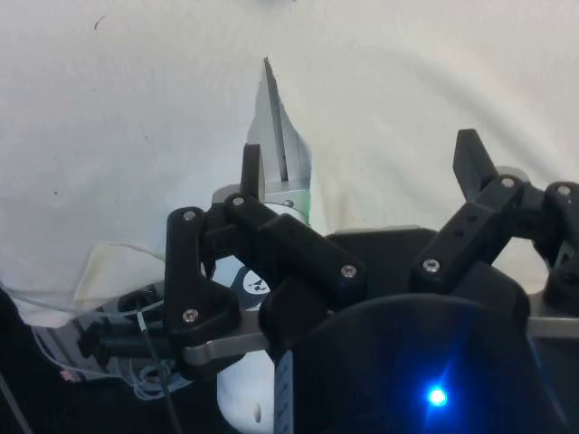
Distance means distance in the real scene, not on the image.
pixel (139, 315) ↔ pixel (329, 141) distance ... 0.337 m
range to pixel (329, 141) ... 0.608 m
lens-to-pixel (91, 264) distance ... 0.701 m
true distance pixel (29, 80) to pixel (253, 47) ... 0.218 m
